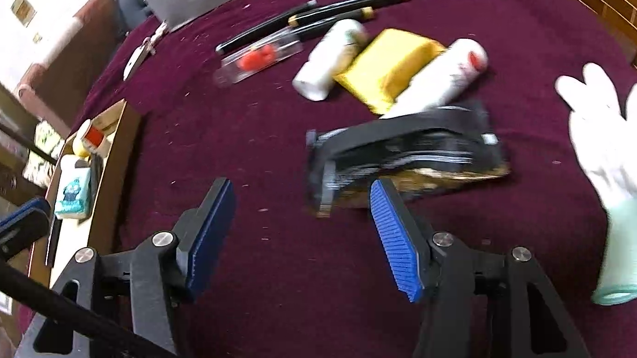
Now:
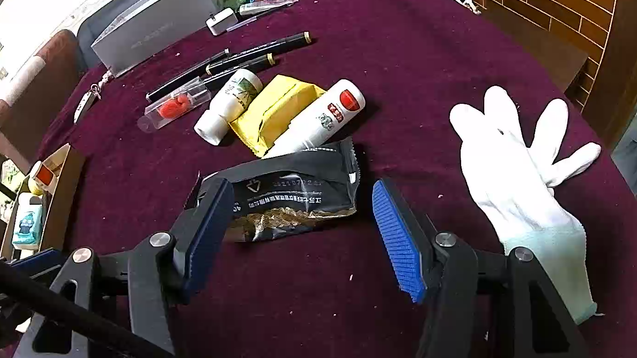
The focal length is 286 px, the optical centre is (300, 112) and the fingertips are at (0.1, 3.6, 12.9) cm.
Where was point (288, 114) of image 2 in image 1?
[410, 69]
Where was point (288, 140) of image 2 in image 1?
[414, 98]
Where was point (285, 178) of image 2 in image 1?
[429, 136]
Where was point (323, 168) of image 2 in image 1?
[466, 127]
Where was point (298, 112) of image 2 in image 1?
[419, 69]
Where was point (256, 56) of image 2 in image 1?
[350, 9]
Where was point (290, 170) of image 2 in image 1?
[439, 128]
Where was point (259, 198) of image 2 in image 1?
[394, 158]
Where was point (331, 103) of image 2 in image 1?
[460, 61]
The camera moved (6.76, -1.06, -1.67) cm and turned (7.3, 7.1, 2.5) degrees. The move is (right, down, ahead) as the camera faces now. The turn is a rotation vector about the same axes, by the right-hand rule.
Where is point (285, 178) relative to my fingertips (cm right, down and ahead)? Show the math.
In image 1: (429, 136)
Lens distortion: too large to triangulate
Estimated depth ≈ 17.6 cm
Right of the camera = (x - centre x) · depth / focal length = (285 - 300) · 17.6 / 286 = -0.9 cm
Down from the camera = (y - centre y) · depth / focal length = (178 - 112) · 17.6 / 286 = 4.1 cm
Offset = (right, down, depth) - fingertips = (-0.9, 4.1, 17.6) - (0.1, 3.6, 12.9) = (-1.0, 0.5, 4.7) cm
Between the fingers? no
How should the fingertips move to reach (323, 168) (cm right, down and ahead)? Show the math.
In image 1: (466, 127)
Lens distortion: too large to triangulate
Estimated depth ≈ 17.9 cm
Right of the camera = (x - centre x) · depth / focal length = (323 - 300) · 17.9 / 286 = 1.4 cm
Down from the camera = (y - centre y) · depth / focal length = (168 - 112) · 17.9 / 286 = 3.5 cm
Offset = (right, down, depth) - fingertips = (1.4, 3.5, 17.9) - (0.1, 3.6, 12.9) = (1.3, -0.1, 5.0) cm
Between the fingers? no
